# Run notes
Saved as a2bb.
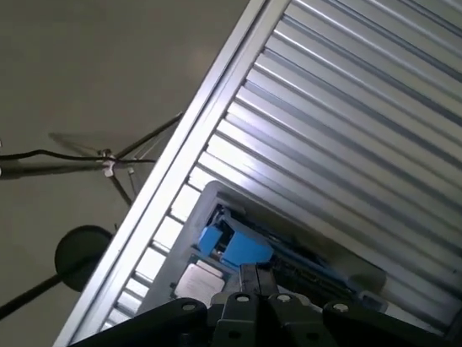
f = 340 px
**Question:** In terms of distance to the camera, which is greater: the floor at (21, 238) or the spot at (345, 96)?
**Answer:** floor at (21, 238)

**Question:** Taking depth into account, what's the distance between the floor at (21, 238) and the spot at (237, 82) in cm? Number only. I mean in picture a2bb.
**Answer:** 118.0

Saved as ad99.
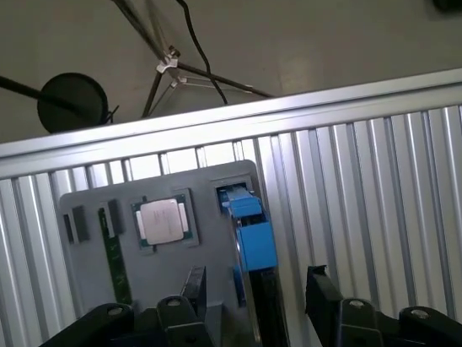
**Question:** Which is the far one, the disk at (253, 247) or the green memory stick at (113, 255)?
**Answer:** green memory stick

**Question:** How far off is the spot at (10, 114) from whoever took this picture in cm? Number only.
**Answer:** 116.0

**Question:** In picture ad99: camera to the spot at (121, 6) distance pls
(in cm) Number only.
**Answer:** 47.2

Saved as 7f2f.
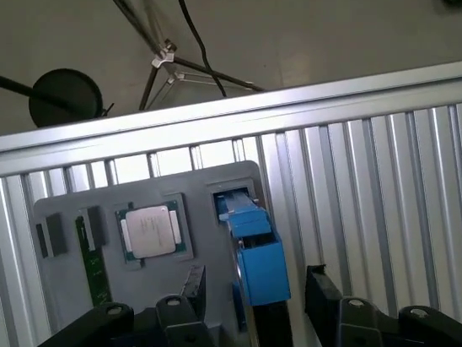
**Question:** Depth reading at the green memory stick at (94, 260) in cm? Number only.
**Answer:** 28.7

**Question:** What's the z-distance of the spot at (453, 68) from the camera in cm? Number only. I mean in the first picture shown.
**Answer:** 35.8

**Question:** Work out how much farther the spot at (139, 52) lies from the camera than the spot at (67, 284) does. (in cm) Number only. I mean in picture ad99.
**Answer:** 82.1

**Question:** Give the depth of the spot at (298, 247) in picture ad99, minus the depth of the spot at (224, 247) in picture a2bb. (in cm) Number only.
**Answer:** 14.9

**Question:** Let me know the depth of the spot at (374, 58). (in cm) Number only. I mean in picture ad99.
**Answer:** 116.9

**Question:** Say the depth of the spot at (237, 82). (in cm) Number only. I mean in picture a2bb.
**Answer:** 36.3

